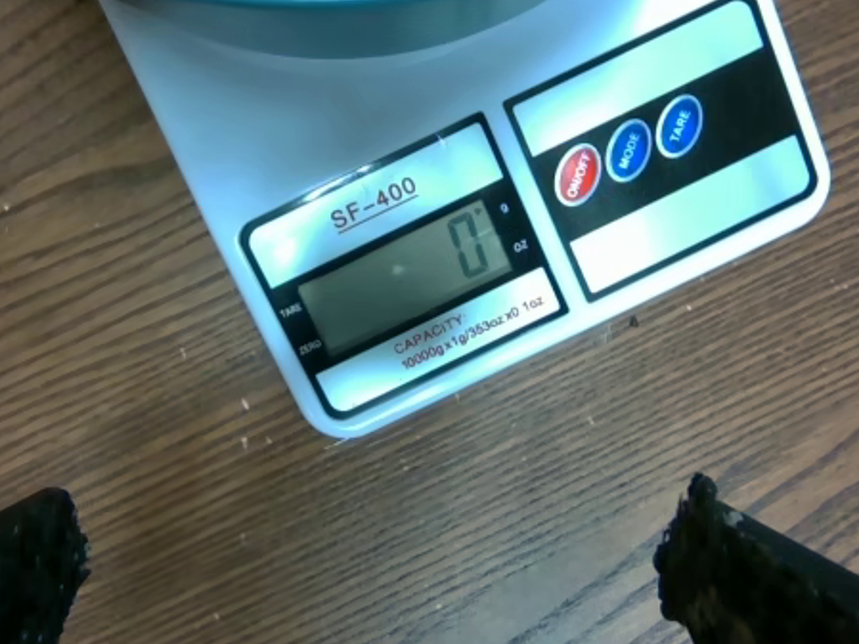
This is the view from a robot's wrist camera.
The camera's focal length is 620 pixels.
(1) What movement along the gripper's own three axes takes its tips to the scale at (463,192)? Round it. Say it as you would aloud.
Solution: Right one inch, up one inch and forward three inches.
